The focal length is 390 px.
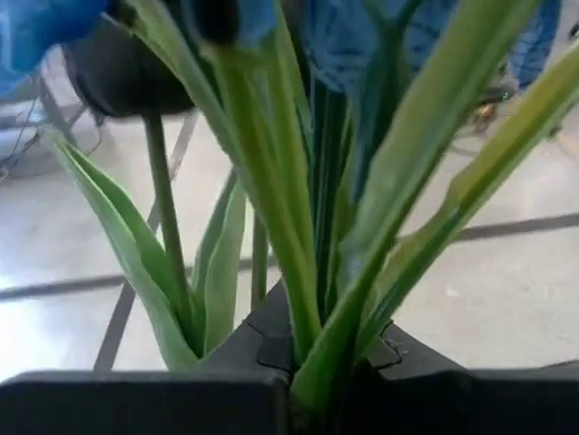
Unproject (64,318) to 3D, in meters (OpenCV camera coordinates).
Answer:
(-0.926, 0.414, 1.548)

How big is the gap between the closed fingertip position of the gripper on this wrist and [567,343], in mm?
1446

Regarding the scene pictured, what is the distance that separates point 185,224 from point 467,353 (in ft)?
4.441

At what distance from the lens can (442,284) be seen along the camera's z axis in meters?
1.476

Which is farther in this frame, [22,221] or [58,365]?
[22,221]

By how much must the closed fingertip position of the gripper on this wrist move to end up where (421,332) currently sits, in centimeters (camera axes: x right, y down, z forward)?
(43.7, 36.7, 121.9)

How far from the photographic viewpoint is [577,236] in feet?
5.191

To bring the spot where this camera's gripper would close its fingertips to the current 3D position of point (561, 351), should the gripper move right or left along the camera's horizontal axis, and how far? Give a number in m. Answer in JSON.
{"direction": "right", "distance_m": 0.815}

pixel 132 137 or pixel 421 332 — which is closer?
pixel 421 332

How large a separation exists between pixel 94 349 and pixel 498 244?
1620 mm

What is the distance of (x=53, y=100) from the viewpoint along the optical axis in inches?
98.08

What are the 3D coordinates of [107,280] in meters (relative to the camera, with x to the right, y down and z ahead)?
(-0.807, 0.281, 1.687)

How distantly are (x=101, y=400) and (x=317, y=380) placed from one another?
0.042 m

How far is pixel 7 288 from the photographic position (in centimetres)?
173.9

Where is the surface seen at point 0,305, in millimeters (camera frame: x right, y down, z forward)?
(-1288, 389, 1658)

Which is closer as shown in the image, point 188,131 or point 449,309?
point 449,309

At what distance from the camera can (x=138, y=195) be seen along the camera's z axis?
86.86 inches

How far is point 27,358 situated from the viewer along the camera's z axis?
141.2 centimetres

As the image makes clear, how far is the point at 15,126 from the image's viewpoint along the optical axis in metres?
2.636

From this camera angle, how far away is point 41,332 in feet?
4.923

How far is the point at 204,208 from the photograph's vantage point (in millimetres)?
2037

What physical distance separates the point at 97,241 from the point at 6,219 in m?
0.767

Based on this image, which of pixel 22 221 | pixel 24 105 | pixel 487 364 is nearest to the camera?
pixel 487 364

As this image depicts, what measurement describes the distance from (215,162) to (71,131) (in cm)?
124.9

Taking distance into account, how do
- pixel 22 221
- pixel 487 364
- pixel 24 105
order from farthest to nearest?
pixel 24 105, pixel 22 221, pixel 487 364

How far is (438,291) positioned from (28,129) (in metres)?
3.136

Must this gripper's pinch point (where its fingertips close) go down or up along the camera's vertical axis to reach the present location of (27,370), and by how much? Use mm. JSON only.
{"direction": "down", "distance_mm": 537}
